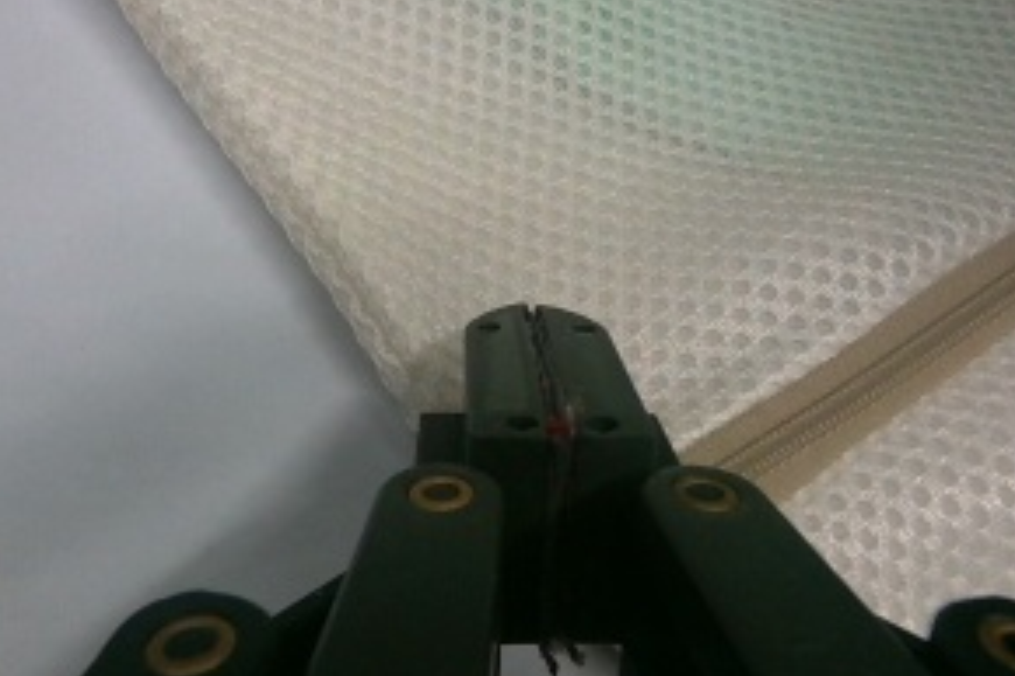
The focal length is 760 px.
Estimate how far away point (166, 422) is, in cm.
10.5
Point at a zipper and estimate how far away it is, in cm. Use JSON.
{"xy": [785, 439], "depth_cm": 10.2}
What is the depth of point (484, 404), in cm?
7.8
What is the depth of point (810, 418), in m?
0.103
